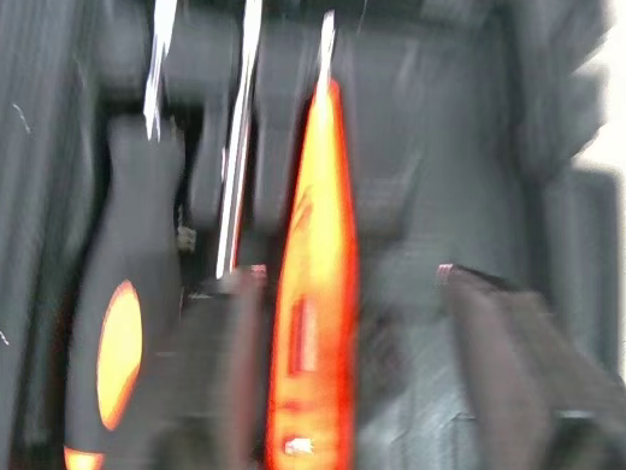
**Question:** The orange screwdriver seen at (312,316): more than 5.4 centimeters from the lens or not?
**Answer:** Yes.

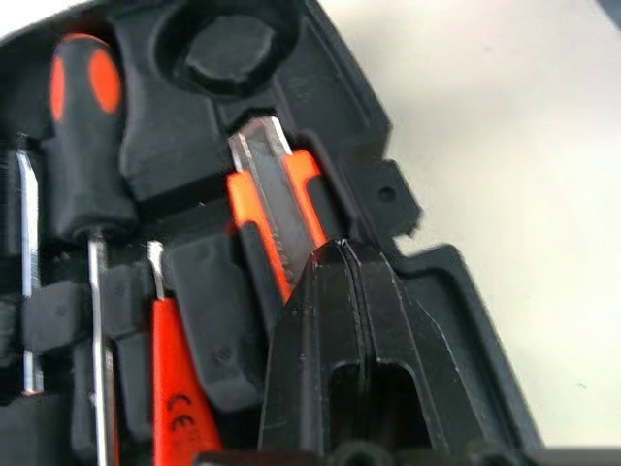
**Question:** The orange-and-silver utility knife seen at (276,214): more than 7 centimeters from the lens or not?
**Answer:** Yes.

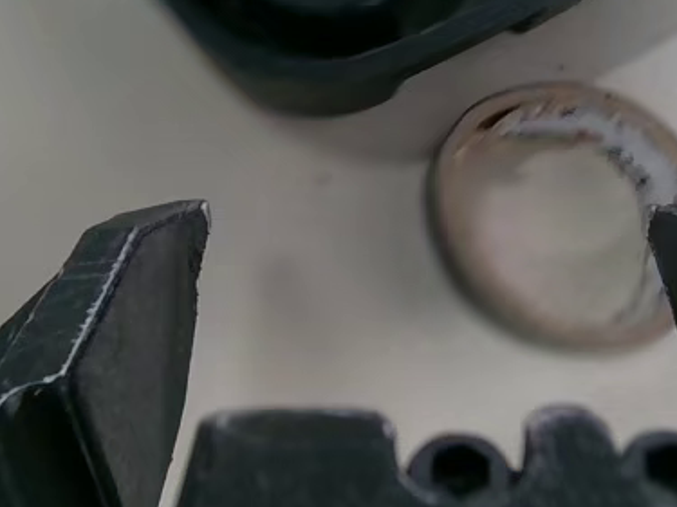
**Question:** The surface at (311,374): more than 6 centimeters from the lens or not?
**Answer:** Yes.

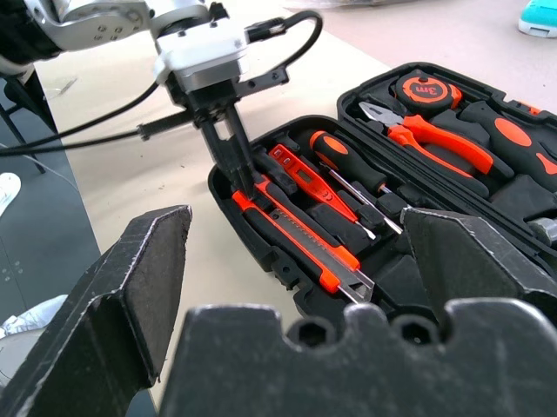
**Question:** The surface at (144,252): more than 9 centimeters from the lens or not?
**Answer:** No.

